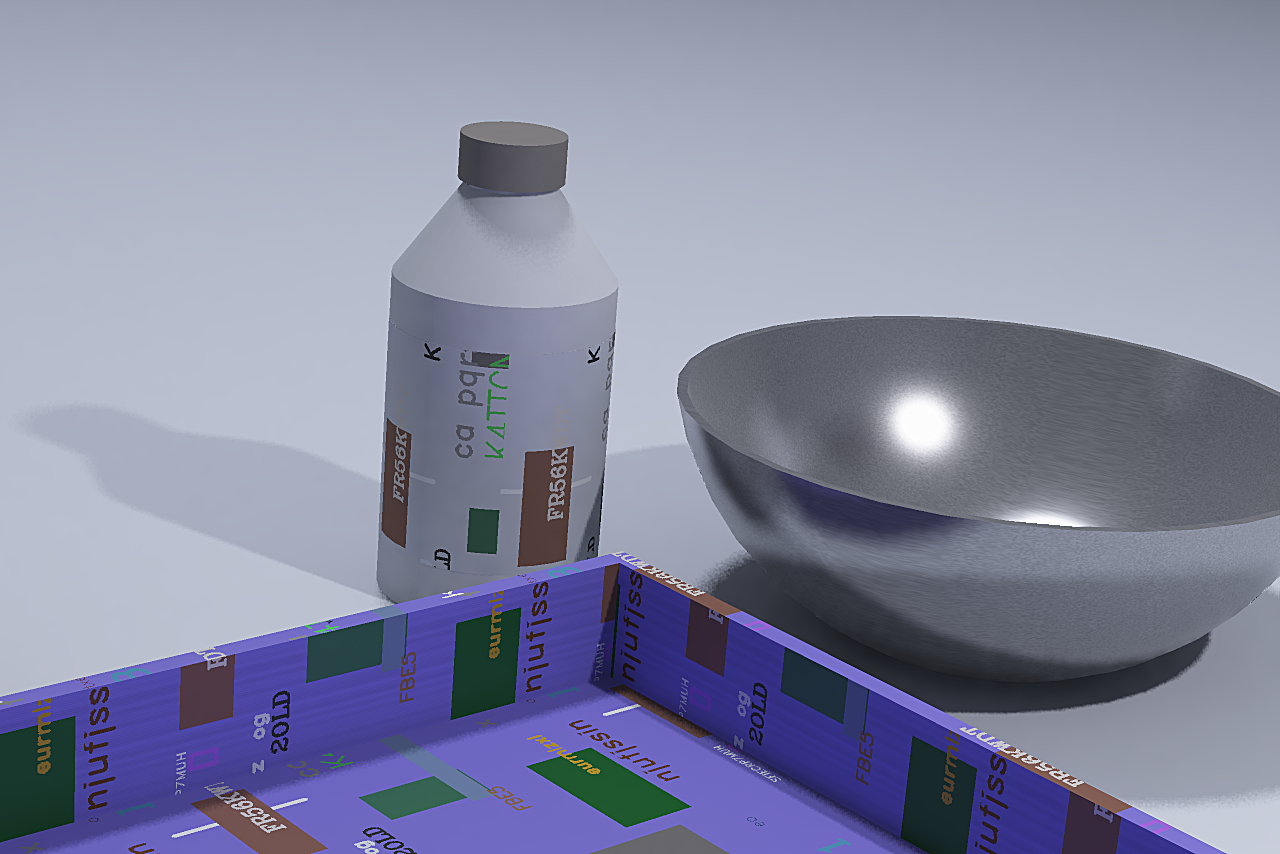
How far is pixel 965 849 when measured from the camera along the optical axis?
0.635m

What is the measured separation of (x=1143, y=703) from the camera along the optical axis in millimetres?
746

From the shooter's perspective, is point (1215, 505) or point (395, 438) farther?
point (1215, 505)

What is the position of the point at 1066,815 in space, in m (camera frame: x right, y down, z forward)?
(0.095, 0.087, 0.609)

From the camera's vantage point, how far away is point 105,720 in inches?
24.55

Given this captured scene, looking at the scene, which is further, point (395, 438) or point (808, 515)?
point (395, 438)

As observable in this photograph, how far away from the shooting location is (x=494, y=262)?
73.8 cm

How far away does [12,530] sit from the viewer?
0.803 metres

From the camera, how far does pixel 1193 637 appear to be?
737 millimetres

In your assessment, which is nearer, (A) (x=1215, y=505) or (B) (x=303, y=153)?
(A) (x=1215, y=505)

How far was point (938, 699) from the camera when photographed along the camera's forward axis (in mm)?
738

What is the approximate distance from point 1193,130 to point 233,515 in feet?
2.701

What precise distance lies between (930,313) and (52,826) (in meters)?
0.563

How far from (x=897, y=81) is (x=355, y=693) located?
96.7cm

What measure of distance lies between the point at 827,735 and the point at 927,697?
3.16 inches

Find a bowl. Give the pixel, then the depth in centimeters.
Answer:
(994, 458), 85.4 centimeters

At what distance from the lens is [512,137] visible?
746 millimetres

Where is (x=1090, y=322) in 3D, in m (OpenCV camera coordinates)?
(0.184, -0.043, 1.112)
